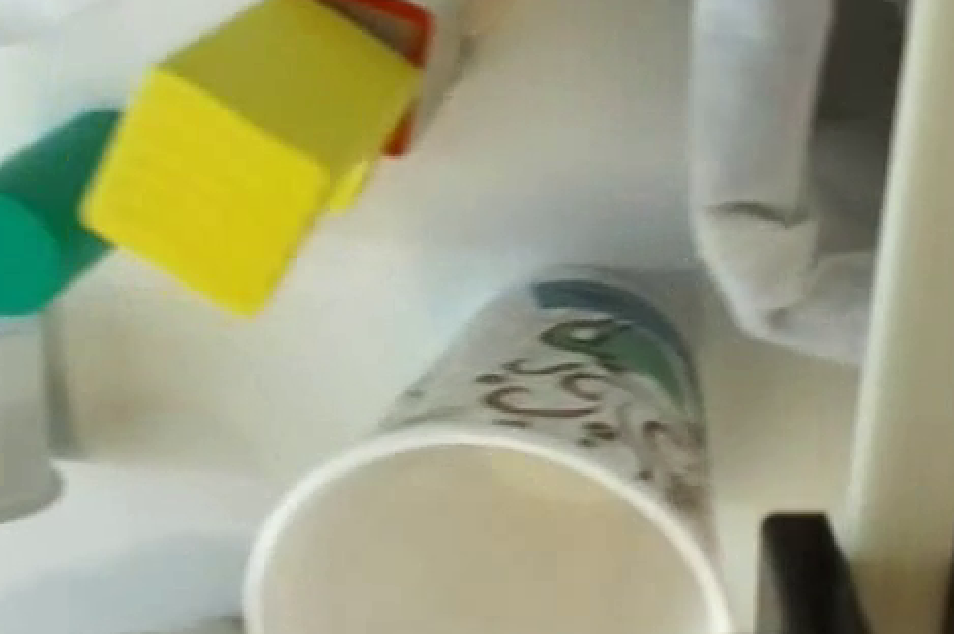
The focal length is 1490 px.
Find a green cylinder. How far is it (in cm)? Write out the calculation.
Location: (15, 248)
Edges: (6, 158), (79, 276)
Apparent span = sqrt((79 - 6)^2 + (276 - 158)^2) = 139 px
Actual span ≈ 2.9 cm
Depth = focal length * actual span / apparent span = 1490 * 2.9 / 139 = 31.1 cm
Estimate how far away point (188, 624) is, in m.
0.424
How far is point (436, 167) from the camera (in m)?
0.349
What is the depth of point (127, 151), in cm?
22.6
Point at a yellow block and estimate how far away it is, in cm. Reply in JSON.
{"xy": [259, 120], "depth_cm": 22.3}
